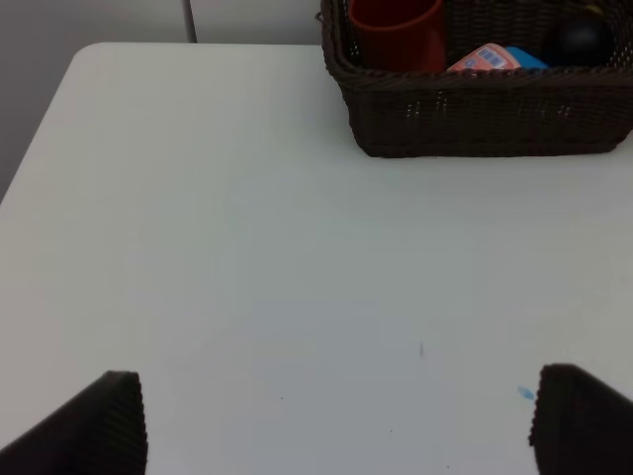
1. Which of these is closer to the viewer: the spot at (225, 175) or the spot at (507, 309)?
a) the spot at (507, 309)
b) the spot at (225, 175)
a
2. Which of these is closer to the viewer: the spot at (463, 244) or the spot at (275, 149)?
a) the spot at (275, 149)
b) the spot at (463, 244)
b
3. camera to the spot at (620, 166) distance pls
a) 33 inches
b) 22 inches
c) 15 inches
b
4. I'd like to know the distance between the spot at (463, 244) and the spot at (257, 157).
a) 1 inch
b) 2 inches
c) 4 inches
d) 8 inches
d
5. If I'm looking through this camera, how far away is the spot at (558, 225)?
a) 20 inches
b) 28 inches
a
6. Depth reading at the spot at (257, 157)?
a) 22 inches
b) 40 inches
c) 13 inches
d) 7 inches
a
